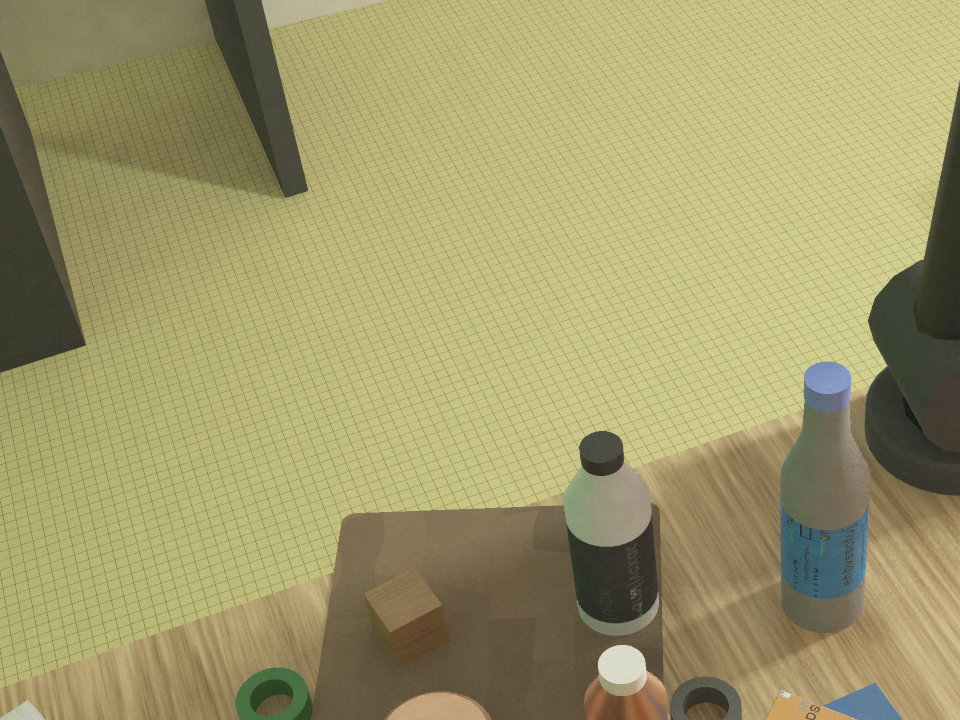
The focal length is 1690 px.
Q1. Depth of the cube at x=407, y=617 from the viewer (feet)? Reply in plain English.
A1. Estimated at 4.0 feet.

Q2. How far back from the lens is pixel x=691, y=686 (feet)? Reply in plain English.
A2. The depth is 3.9 feet.

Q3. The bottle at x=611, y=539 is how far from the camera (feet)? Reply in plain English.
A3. 3.8 feet, roughly.

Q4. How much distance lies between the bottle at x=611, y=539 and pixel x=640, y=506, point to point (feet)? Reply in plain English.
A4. Around 0.1 feet, point to point.

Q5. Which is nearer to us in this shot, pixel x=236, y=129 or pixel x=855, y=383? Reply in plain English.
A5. Pixel x=855, y=383 is closer to the camera.

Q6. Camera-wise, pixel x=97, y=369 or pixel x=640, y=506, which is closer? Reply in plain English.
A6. Looks like pixel x=640, y=506.

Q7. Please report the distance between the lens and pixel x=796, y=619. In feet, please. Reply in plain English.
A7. I'd estimate 4.0 feet.

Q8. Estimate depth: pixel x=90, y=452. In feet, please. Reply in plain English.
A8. Looks like 8.3 feet.

